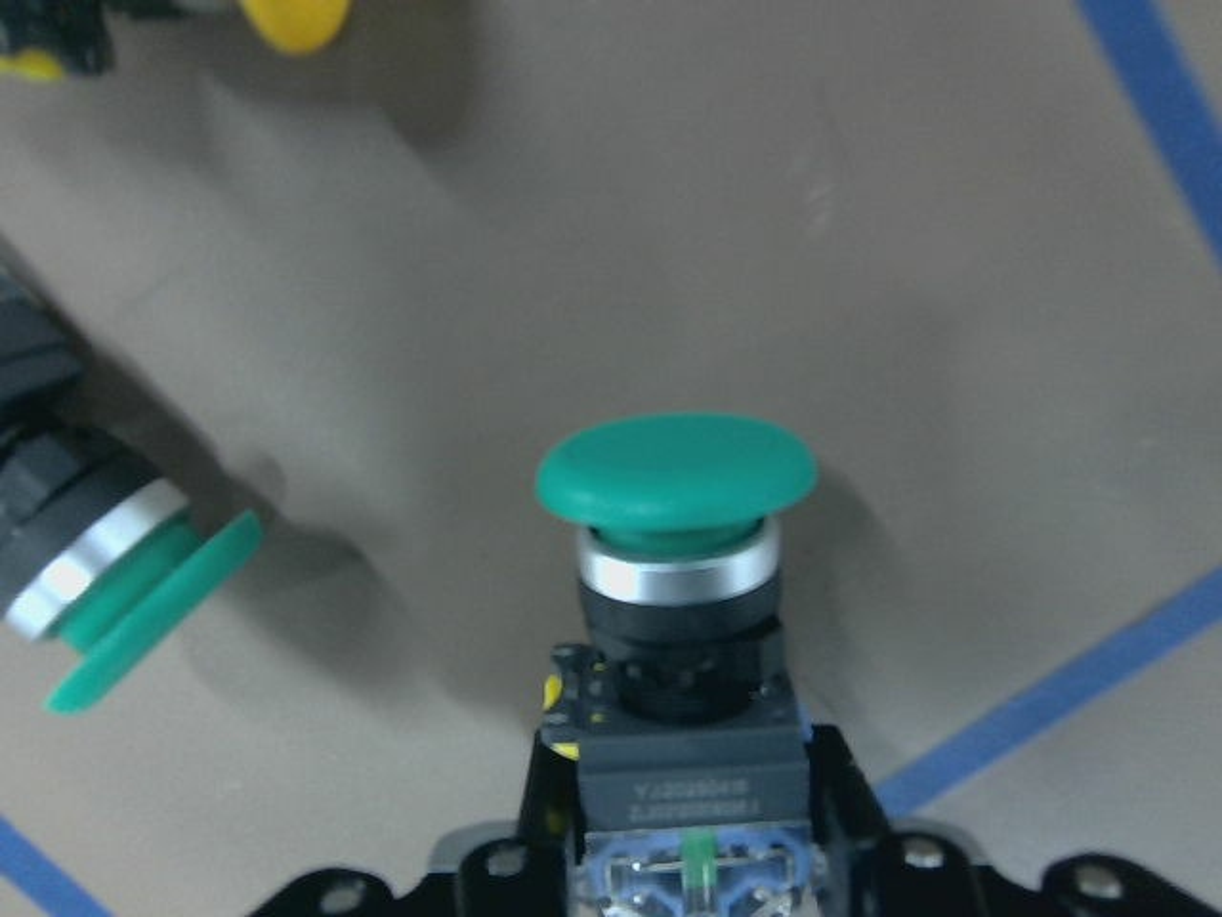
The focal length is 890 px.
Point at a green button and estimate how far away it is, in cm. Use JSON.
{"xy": [669, 486], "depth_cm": 11.8}
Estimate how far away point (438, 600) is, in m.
0.15
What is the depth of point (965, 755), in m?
0.17
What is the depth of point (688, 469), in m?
0.12
